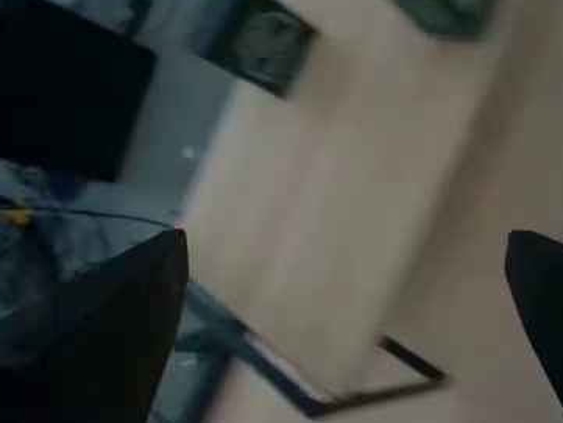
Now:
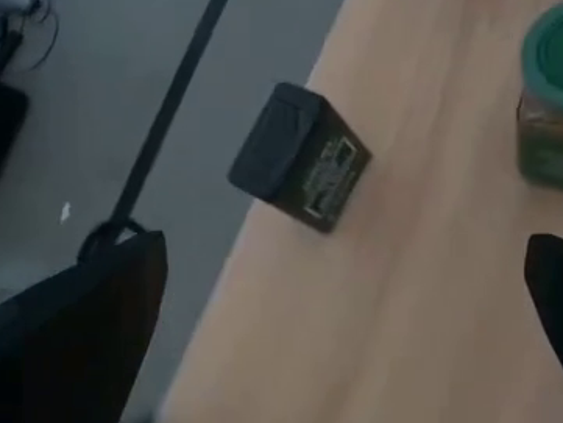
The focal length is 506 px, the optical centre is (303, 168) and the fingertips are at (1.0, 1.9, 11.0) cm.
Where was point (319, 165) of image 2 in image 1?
[250, 32]
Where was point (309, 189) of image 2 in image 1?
[244, 53]
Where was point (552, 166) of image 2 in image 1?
[416, 11]
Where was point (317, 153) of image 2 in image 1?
[241, 21]
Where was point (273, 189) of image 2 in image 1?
[209, 49]
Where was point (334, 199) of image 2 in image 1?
[282, 66]
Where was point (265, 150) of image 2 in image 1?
[207, 20]
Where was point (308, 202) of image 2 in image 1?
[246, 63]
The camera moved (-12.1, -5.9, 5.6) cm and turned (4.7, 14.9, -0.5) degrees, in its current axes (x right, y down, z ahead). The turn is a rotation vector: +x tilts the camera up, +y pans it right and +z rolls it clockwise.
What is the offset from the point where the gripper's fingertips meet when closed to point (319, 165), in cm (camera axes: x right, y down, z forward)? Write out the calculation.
Match in image 1: (250, 32)
Lens distortion: small
Without the rotation = (250, 32) rotated by (-4.7, -14.9, 0.5) degrees = (113, 68)
Shift in x = 113 - 319 = -206 px
Pixels from centre = 113 - 303 = -190 px
Depth = (focal length · move right - pixels from centre · move ahead) / shift = (506 · (-12.1) - (-190) · 5.6) / (-206) = (-6122.6 - (-1064)) / (-206) = -5058.6 / (-206) = 24.6 cm
Right of the camera = (x - centre x) · depth / focal length = (319 - 303) · 24.6 / 506 = 0.8 cm
Down from the camera = (y - centre y) · depth / focal length = (165 - 168) · 24.6 / 506 = -0.1 cm
Offset = (right, down, depth) - fingertips = (0.8, -0.1, 24.6) - (1.0, 1.9, 11.0) = (-0.2, -2.0, 13.6) cm
Would the fingertips close on that exact spot? no
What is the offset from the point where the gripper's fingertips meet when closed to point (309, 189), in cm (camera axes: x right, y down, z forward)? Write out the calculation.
Match in image 1: (244, 53)
Lens distortion: small
Without the rotation = (244, 53) rotated by (-4.7, -14.9, 0.5) degrees = (106, 89)
Shift in x = 106 - 309 = -203 px
Pixels from centre = 106 - 303 = -197 px
Depth = (focal length · move right - pixels from centre · move ahead) / shift = (506 · (-12.1) - (-197) · 5.6) / (-203) = (-6122.6 - (-1103.2)) / (-203) = -5019.4 / (-203) = 24.7 cm
Right of the camera = (x - centre x) · depth / focal length = (309 - 303) · 24.7 / 506 = 0.3 cm
Down from the camera = (y - centre y) · depth / focal length = (189 - 168) · 24.7 / 506 = 1.0 cm
Offset = (right, down, depth) - fingertips = (0.3, 1.0, 24.7) - (1.0, 1.9, 11.0) = (-0.7, -0.9, 13.7) cm
Would the fingertips close on that exact spot? no
